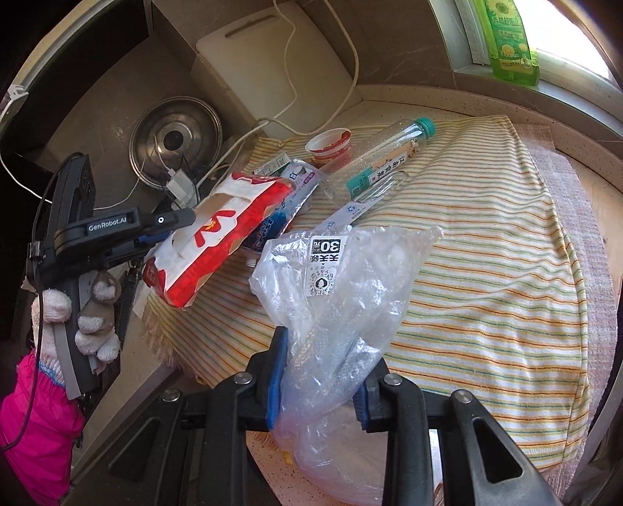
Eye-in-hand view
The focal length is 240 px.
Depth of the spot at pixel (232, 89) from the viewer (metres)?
0.390 metres

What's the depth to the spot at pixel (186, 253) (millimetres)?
180 millimetres

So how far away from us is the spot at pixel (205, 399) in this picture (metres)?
0.069 metres

